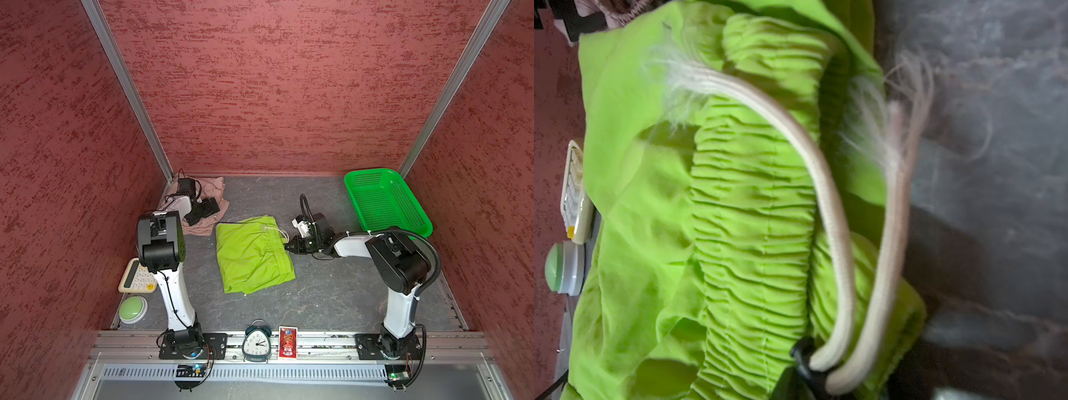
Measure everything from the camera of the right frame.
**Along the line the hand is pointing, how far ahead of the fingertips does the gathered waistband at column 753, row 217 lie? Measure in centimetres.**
around 2.1 centimeters

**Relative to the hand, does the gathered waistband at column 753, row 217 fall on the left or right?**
left

